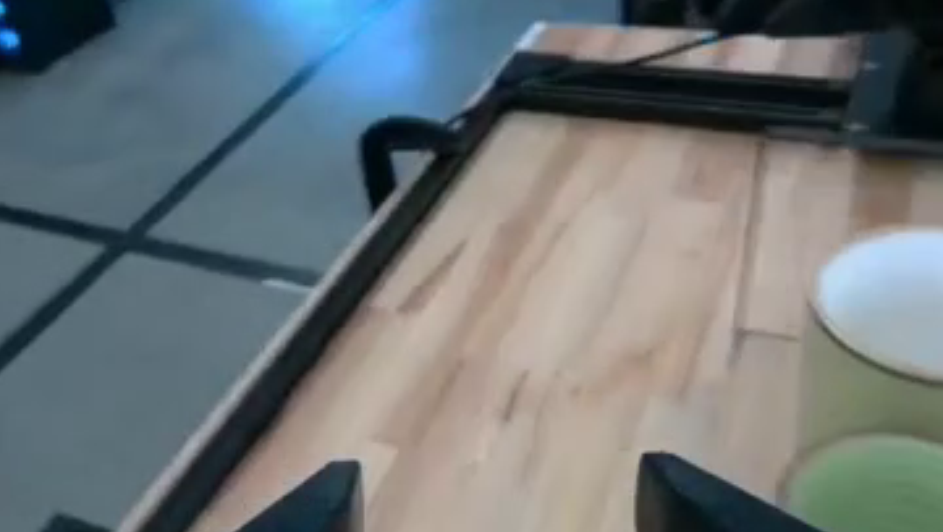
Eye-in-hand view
Q1. what's the forward distance to the cup at (941, 347) from the fingertips along the tool axis
[1] 114 mm
[2] 60 mm
[3] 217 mm
A1. 3

Q2. How far laterally do the gripper fingers have to travel to be aligned with the cup at (941, 347)?
[1] 196 mm left
[2] 196 mm right
A2. 2

